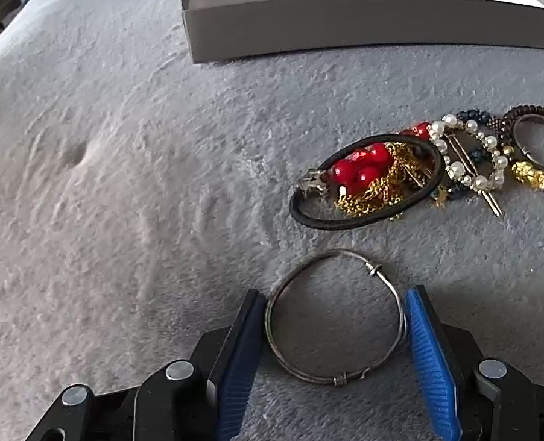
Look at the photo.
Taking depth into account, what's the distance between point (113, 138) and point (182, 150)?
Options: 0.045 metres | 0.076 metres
0.045 metres
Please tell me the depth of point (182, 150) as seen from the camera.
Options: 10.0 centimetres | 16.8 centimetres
16.8 centimetres
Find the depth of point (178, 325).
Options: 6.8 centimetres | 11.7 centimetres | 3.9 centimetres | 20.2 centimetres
11.7 centimetres
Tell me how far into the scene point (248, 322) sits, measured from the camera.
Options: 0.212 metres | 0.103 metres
0.103 metres
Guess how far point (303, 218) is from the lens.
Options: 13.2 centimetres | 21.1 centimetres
13.2 centimetres
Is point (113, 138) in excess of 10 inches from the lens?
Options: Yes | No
No
